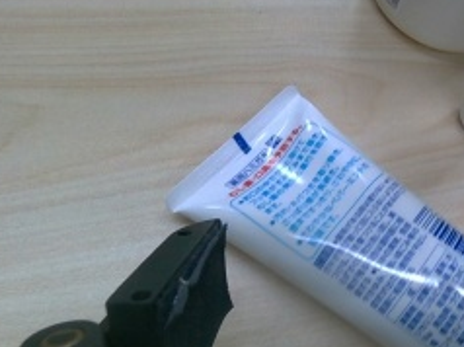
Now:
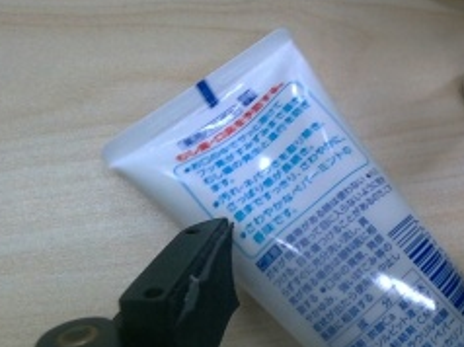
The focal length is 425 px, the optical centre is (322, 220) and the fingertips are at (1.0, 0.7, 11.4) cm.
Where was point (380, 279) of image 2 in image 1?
[416, 255]
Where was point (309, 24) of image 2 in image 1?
[333, 76]
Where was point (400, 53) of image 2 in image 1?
[407, 95]
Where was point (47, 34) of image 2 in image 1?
[133, 92]
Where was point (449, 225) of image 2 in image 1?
[462, 225]
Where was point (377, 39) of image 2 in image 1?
[388, 85]
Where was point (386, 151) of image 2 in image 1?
[404, 170]
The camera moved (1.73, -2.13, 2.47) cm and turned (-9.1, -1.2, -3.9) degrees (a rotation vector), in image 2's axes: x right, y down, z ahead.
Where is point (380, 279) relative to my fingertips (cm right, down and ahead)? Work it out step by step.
Same point in image 1: (416, 255)
Lens distortion: small
Without the rotation = (416, 255) rotated by (9.1, 1.2, 3.9) degrees = (425, 194)
Disparity in y = 194 - 279 = -85 px
Pixels from centre = 194 - 220 = -26 px
Depth = (focal length × move down - pixels from centre × move ahead) / disparity = (425 × (-2.13) - (-26) × 2.47) / (-85) = (-905.25 - (-64.22)) / (-85) = -841.03 / (-85) = 9.9 cm
Right of the camera = (x - centre x) × depth / focal length = (380 - 322) × 9.9 / 425 = 1.4 cm
Down from the camera = (y - centre y) × depth / focal length = (279 - 220) × 9.9 / 425 = 1.4 cm
Offset = (right, down, depth) - fingertips = (1.4, 1.4, 9.9) - (1.0, 0.7, 11.4) = (0.4, 0.7, -1.5) cm
Between the fingers? yes
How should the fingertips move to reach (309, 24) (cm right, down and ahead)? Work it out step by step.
Same point in image 1: (333, 76)
Lens distortion: small
Without the rotation = (333, 76) rotated by (9.1, 1.2, 3.9) degrees = (356, -3)
Disparity in x = 356 - 309 = 47 px
Pixels from centre = 356 - 322 = 34 px
Depth = (focal length × move right - pixels from centre × move ahead) / disparity = (425 × 1.73 - 34 × 2.47) / 47 = (735.25 - 83.98) / 47 = 651.27 / 47 = 13.9 cm
Right of the camera = (x - centre x) × depth / focal length = (309 - 322) × 13.9 / 425 = -0.4 cm
Down from the camera = (y - centre y) × depth / focal length = (24 - 220) × 13.9 / 425 = -6.4 cm
Offset = (right, down, depth) - fingertips = (-0.4, -6.4, 13.9) - (1.0, 0.7, 11.4) = (-1.4, -7.1, 2.5) cm
Between the fingers? no
